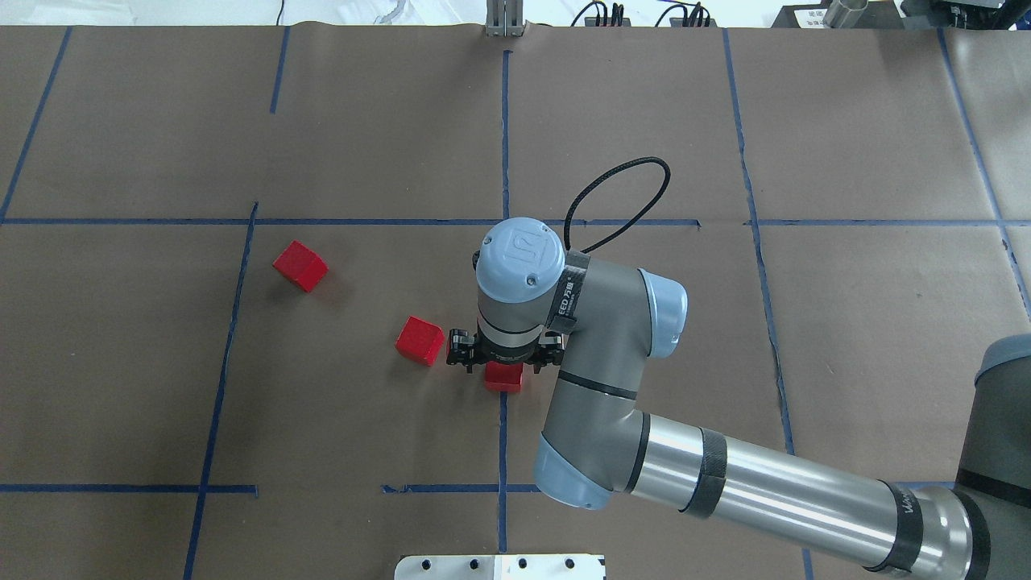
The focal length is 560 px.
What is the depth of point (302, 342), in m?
0.826
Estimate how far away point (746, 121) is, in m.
0.972
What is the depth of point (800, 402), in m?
0.797
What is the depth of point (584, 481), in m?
0.490
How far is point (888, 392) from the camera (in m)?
0.806
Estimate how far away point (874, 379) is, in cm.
81.7
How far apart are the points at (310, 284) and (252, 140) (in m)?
0.292
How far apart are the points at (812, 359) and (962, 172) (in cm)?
44.3
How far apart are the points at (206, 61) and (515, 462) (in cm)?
88.0
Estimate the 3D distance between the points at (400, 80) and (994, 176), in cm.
101.5
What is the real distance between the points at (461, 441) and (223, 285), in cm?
43.5
